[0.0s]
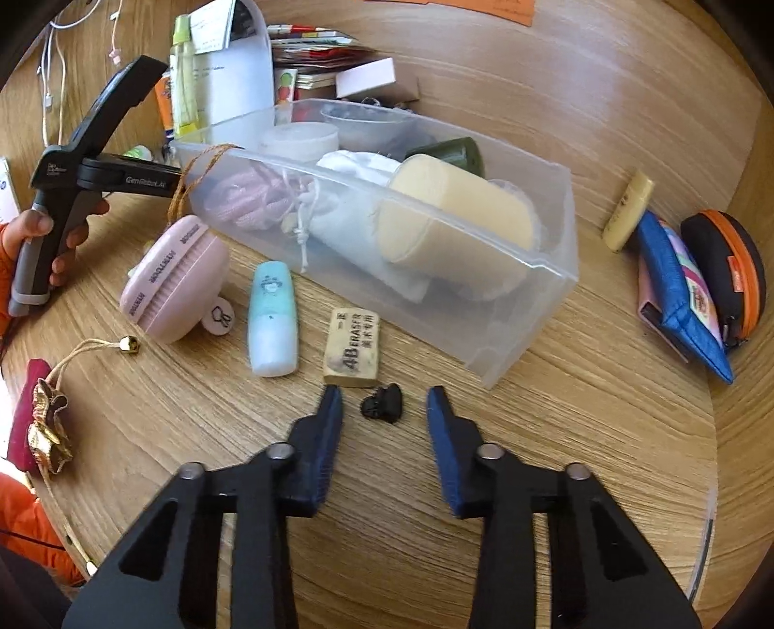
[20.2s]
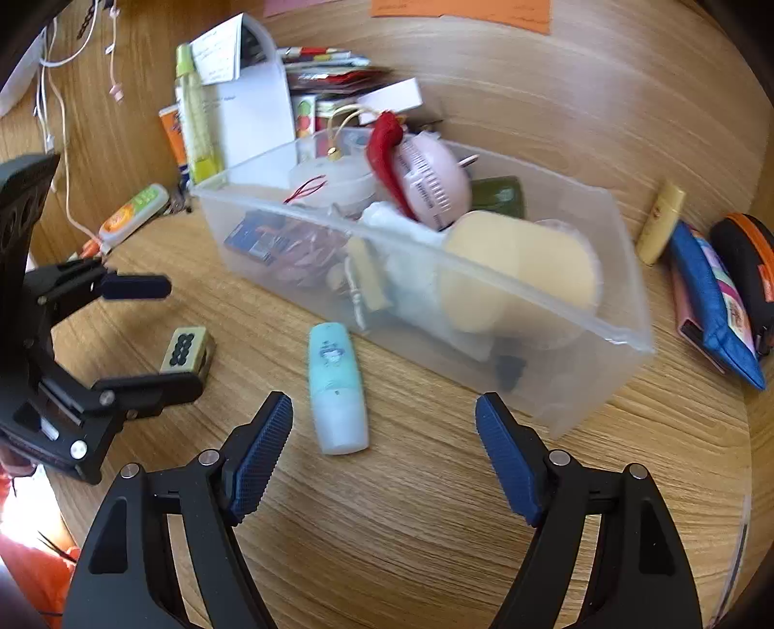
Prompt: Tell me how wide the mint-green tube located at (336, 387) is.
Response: roughly 2.6 centimetres

